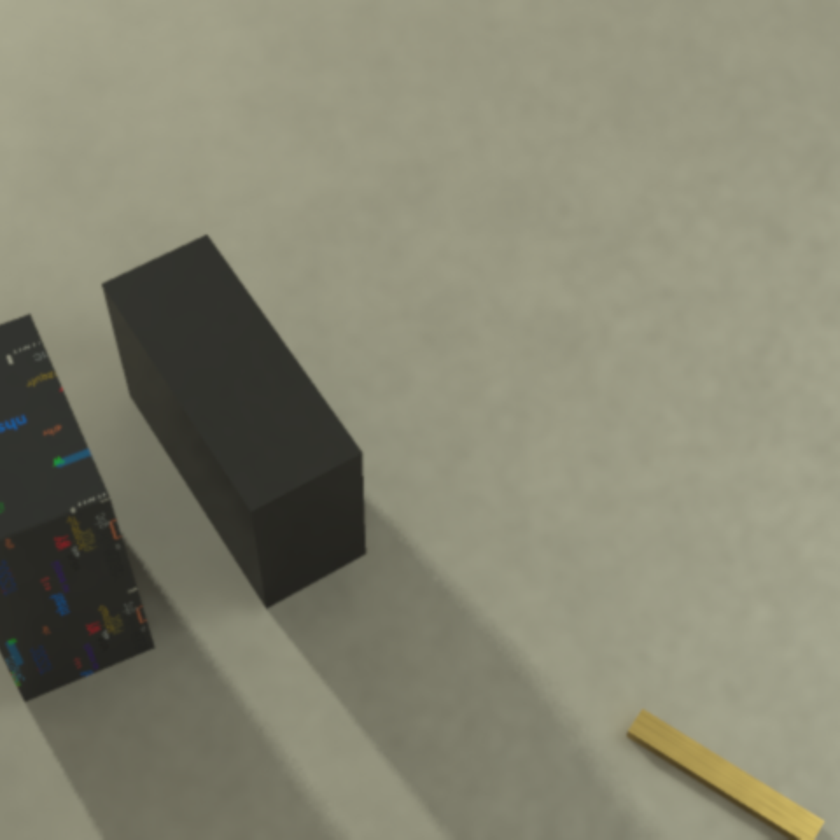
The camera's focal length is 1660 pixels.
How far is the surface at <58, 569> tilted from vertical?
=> 0 deg.
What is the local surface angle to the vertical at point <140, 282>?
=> 90 deg.
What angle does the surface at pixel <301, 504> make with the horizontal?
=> 90 deg.
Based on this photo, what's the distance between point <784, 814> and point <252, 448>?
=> 30.5 cm.
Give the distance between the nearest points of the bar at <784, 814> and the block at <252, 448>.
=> 16.2 cm.
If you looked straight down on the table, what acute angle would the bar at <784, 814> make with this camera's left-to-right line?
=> 35 deg.
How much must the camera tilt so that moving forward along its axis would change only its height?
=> 32 deg.
